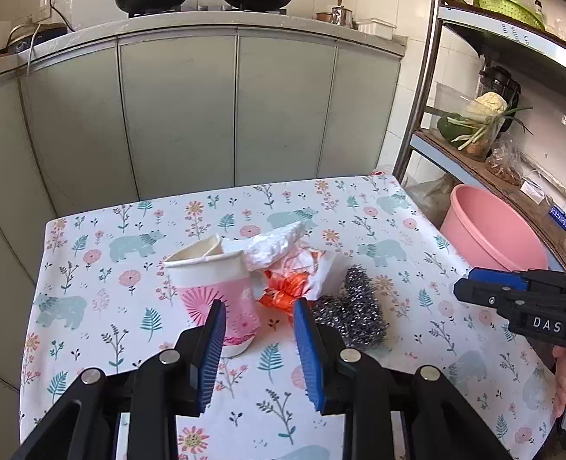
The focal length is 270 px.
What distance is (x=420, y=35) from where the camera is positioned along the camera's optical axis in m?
0.834

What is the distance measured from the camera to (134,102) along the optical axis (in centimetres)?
71.0

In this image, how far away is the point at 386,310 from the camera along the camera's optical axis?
0.774ft

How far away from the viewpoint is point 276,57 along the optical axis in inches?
31.84

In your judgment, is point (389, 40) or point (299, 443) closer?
point (299, 443)

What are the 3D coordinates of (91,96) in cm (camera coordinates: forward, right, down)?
(62.0, -60.5, -44.6)

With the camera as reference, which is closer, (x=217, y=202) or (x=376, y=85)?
(x=217, y=202)

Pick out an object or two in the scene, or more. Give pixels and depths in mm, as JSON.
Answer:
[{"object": "paper cup", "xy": [216, 288], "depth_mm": 159}, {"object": "steel scrubber", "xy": [354, 305], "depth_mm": 191}, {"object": "counter", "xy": [220, 22], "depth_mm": 648}]

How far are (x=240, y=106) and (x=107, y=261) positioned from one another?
81.0 centimetres

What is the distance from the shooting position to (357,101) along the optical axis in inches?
41.49

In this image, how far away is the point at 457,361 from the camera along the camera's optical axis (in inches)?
7.56

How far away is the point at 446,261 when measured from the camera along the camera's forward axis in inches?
11.67

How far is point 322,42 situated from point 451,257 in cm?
91.1

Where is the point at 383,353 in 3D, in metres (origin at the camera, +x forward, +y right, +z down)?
(0.200, 0.088, 0.104)

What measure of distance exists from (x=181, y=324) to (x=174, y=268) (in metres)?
0.072

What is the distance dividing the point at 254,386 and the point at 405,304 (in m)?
0.165

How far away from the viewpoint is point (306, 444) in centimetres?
13.7

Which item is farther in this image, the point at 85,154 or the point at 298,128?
the point at 298,128
